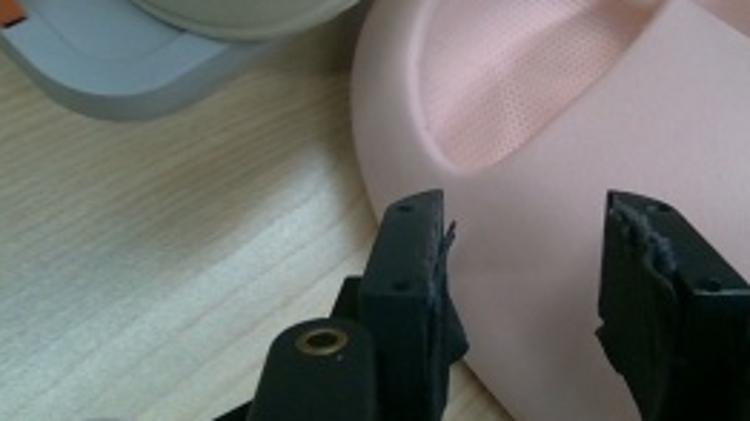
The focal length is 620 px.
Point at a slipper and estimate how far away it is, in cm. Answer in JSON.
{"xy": [482, 44], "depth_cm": 16.7}
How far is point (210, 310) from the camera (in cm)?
14.7
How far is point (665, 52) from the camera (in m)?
0.14
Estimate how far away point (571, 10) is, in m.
0.18
